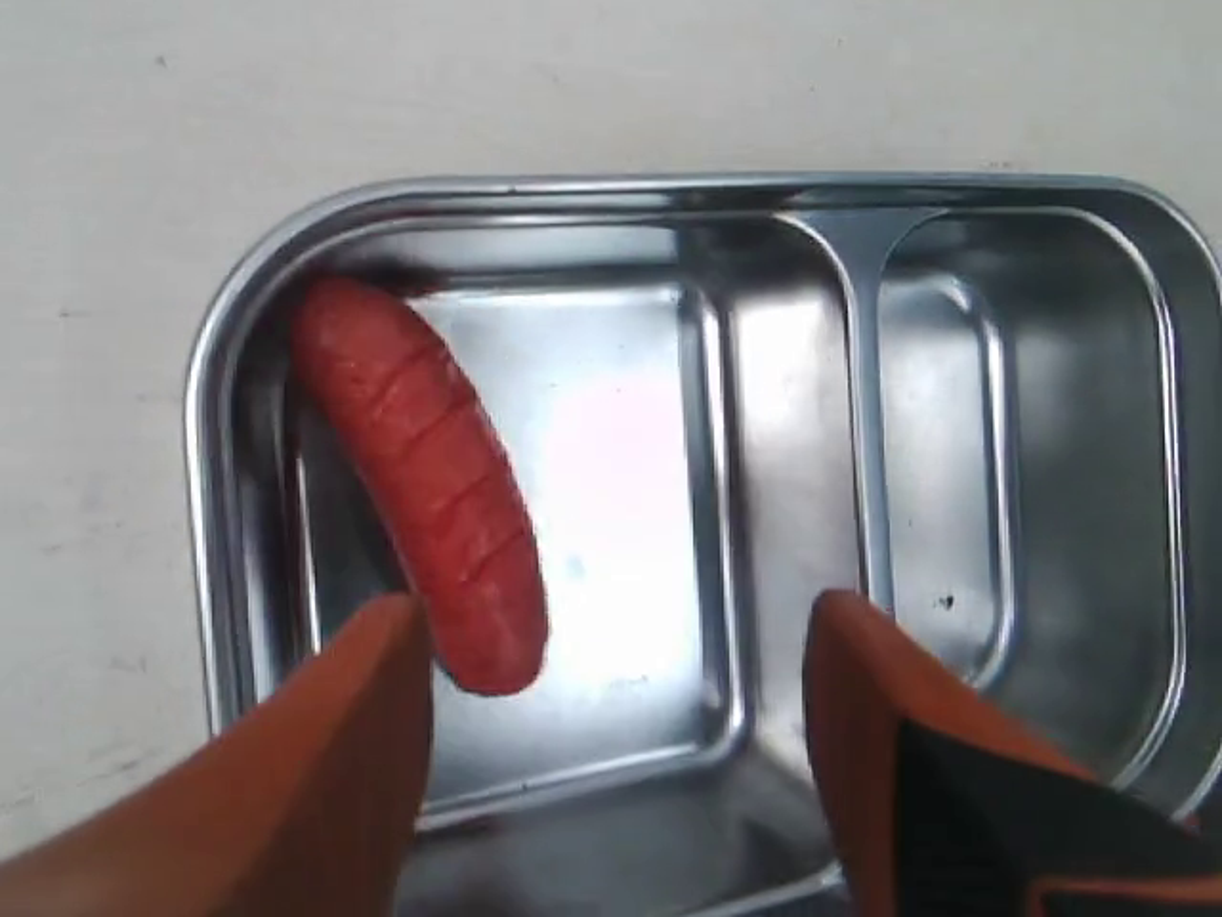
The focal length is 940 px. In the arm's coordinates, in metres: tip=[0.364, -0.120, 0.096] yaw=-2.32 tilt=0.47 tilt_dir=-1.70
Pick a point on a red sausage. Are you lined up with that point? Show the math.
Red sausage: pixel (388, 383)
Where the gripper would land: (490, 556)
Error right in the image: about -0.017 m
Error up in the image: about 0.032 m
Image right, in the arm's axes = (cos(yaw), sin(yaw)) = (cos(-2.32), sin(-2.32)) = (-0.681, -0.732)
Image up, in the arm's axes = (-sin(yaw), cos(yaw)) = (0.732, -0.681)
Move = error right * image right + error up * image up = -0.017 * (-0.681, -0.732) + 0.032 * (0.732, -0.681) = (0.035, -0.009) m
Goal = tip + move = (0.364, -0.120) + (0.035, -0.009) = (0.399, -0.129) m
Length of the move = sqrt(0.035^2 + (-0.009)^2) = 0.036 m
Lined up (within 0.02 m)? 0.036 >= 0.02, so no
